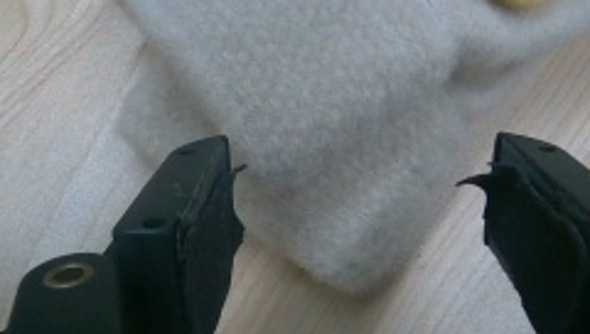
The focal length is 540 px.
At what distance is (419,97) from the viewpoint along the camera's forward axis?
4.93 inches

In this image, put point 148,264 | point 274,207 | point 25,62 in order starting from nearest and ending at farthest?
point 148,264
point 274,207
point 25,62

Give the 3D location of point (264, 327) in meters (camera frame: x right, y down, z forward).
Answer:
(-0.007, 0.039, 0.129)

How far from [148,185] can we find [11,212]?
2.67 inches

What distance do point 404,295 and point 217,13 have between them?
0.08 m

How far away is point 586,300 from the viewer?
0.07 metres

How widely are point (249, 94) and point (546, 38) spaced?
8.2 cm

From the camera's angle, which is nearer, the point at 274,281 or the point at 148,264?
the point at 148,264

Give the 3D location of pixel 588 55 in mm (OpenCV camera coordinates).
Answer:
(86, -33, 151)

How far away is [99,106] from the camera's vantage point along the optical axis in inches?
5.68

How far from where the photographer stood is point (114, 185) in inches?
5.44

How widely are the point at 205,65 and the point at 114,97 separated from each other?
0.116 feet

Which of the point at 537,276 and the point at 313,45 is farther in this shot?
the point at 313,45

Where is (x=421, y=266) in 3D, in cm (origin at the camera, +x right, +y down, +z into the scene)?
(3.2, 2.5, 13.3)

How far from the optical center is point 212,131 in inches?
4.51

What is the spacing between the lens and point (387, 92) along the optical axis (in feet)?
0.40

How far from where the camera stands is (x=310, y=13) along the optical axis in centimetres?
12.5

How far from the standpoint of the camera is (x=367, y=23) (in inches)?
4.88

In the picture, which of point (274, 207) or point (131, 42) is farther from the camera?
point (131, 42)

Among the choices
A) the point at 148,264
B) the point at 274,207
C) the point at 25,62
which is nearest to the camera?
the point at 148,264

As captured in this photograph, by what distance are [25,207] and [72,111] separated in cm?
2.7

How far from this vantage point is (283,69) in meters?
0.12

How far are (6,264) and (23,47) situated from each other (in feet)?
0.19
